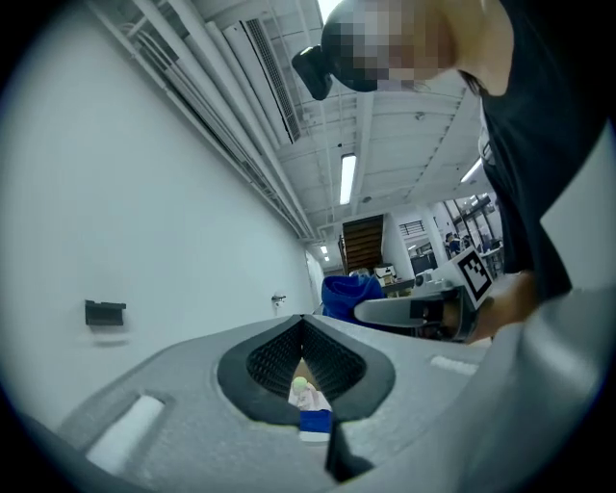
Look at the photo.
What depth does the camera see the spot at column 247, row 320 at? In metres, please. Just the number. 1.24
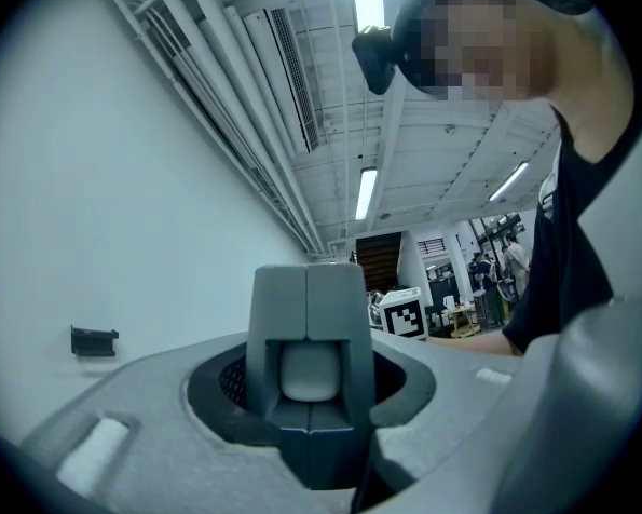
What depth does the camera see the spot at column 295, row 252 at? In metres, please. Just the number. 3.18
